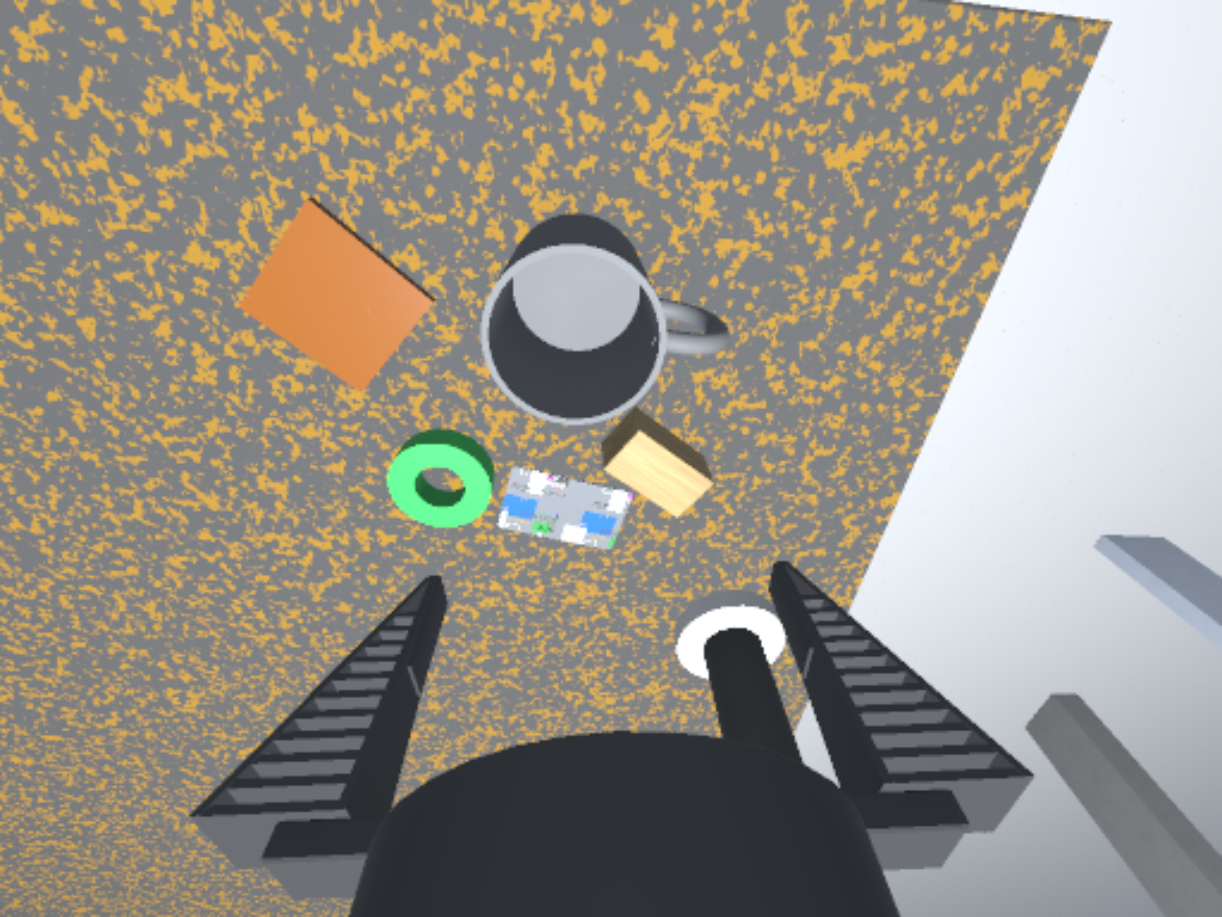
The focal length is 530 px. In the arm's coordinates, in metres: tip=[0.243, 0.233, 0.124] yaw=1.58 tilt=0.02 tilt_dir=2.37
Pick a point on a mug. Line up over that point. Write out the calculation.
Mug: at (583, 323)
Where the gripper would land: (594, 336)
Offset right in the picture ≈ -0.006 m
Offset up in the picture ≈ 0.008 m
Picture right, in the arm's axes = (cos(yaw), sin(yaw)) = (cos(1.58), sin(1.58)) = (-0.009, 1.000)
Picture up, in the arm's axes = (-sin(yaw), cos(yaw)) = (-1.000, -0.009)
Move = offset right × picture right + offset up × picture up = -0.006 × (-0.009, 1.000) + 0.008 × (-1.000, -0.009) = (-0.008, -0.006) m
Target = tip + move = (0.243, 0.233) + (-0.008, -0.006) = (0.235, 0.227) m
Length of the move = √((-0.008)² + (-0.006)²) = 0.010 m
Lined up to begin with (within 0.02 m)? 0.010 < 0.02, so yes
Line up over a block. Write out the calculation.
Block: at (655, 462)
Where the gripper would land: (594, 336)
Offset right in the picture ≈ 0.033 m
Offset up in the picture ≈ -0.069 m
Picture right, in the arm's axes = (cos(yaw), sin(yaw)) = (cos(1.58), sin(1.58)) = (-0.009, 1.000)
Picture up, in the arm's axes = (-sin(yaw), cos(yaw)) = (-1.000, -0.009)
Move = offset right × picture right + offset up × picture up = 0.033 × (-0.009, 1.000) + (-0.069) × (-1.000, -0.009) = (0.069, 0.034) m
Target = tip + move = (0.243, 0.233) + (0.069, 0.034) = (0.312, 0.267) m
Length of the move = √(0.069² + 0.034²) = 0.077 m
Lined up to begin with (within 0.02 m)? 0.077 ≥ 0.02, so no
